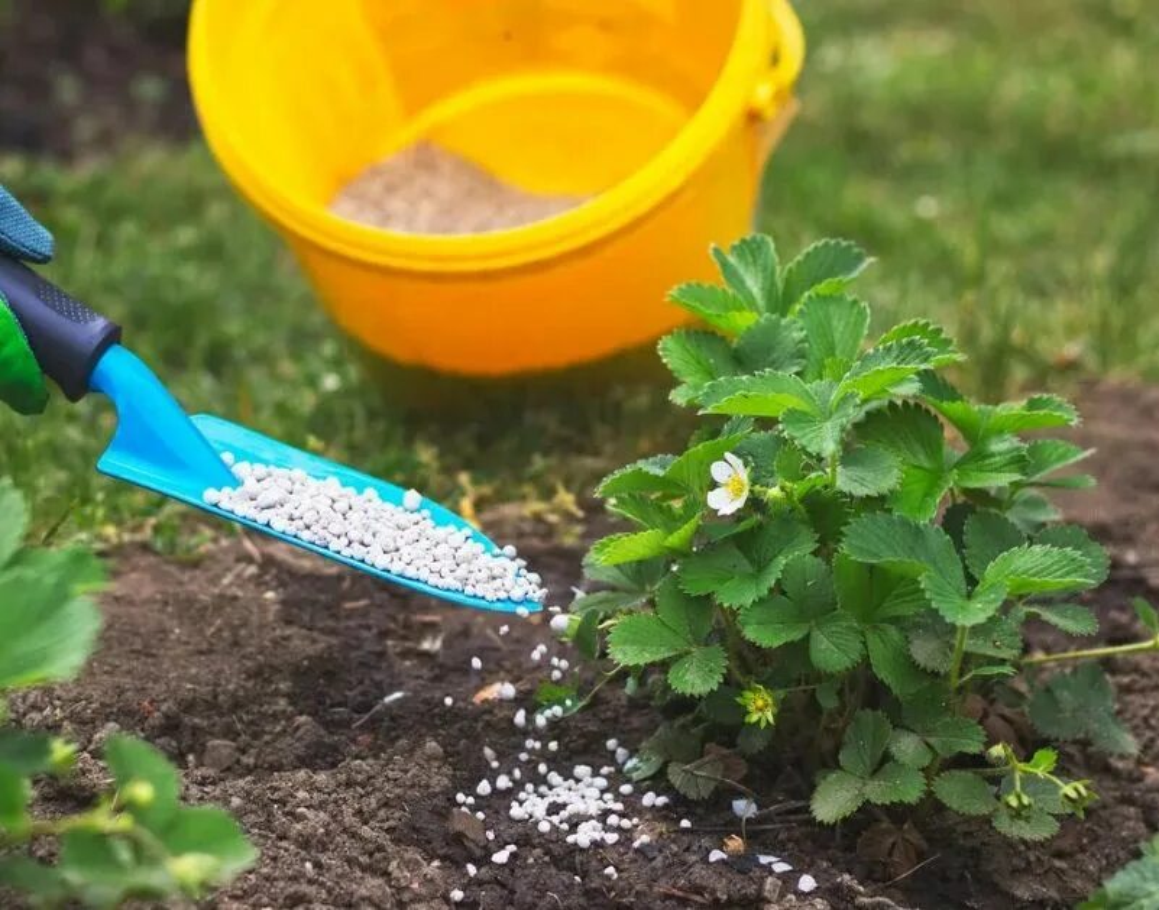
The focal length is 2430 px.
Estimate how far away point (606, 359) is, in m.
1.16
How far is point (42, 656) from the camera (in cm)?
72.3
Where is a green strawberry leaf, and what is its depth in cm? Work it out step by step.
Location: (715, 305)
Opposite edges: (672, 290), (756, 320)
Apparent span = √((756 - 672)² + (320 - 290)²) = 89 px
True span ≈ 3.3 cm
Depth = focal length × true span / apparent span = 2430 × 3.3 / 89 = 90.1 cm
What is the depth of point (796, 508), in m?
0.85
